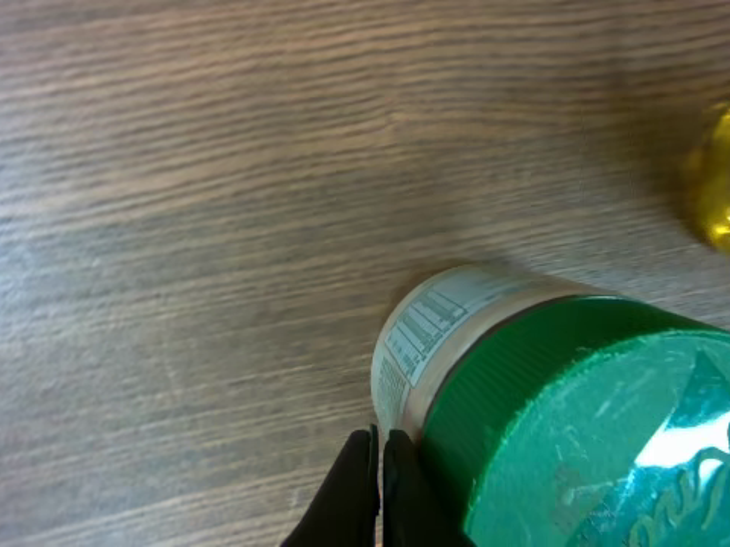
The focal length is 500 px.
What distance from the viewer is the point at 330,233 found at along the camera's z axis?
145 mm

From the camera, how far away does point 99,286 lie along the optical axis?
0.454ft

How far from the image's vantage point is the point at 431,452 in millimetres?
85

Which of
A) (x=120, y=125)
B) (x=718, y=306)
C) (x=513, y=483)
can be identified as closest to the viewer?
(x=513, y=483)

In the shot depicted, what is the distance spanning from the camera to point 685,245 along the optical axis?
161 mm

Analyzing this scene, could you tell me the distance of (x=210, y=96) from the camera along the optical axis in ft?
0.45

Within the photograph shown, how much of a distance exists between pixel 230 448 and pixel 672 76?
0.18 m

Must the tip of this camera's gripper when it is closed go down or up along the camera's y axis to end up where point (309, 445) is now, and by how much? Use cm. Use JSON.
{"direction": "down", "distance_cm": 1.9}

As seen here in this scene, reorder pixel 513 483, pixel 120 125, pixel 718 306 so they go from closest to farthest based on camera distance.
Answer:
pixel 513 483 → pixel 120 125 → pixel 718 306

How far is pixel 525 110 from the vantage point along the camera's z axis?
0.15m

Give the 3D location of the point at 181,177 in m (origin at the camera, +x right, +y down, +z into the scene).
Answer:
(-0.051, -0.027, 0.138)

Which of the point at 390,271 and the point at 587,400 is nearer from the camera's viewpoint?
the point at 587,400

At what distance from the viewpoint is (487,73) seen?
14.5 cm

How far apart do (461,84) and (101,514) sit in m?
0.17

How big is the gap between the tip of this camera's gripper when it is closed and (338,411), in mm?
59

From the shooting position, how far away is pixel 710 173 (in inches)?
6.00

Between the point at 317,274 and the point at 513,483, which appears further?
the point at 317,274

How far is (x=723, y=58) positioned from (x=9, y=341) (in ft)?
0.76

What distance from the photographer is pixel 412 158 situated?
5.72 inches

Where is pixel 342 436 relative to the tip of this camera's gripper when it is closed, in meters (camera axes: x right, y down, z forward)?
(-0.009, 0.016, 0.059)

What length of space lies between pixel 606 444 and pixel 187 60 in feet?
0.44

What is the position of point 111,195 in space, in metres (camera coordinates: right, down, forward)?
(-0.069, -0.021, 0.136)

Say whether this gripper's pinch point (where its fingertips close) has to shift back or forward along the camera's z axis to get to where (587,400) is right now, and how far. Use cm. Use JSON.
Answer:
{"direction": "back", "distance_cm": 2.1}

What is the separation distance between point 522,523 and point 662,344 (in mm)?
35

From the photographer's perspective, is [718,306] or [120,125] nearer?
[120,125]

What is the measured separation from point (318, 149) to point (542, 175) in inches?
2.72

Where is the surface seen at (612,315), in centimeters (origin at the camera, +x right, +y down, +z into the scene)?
(4.3, 0.7, 8.3)
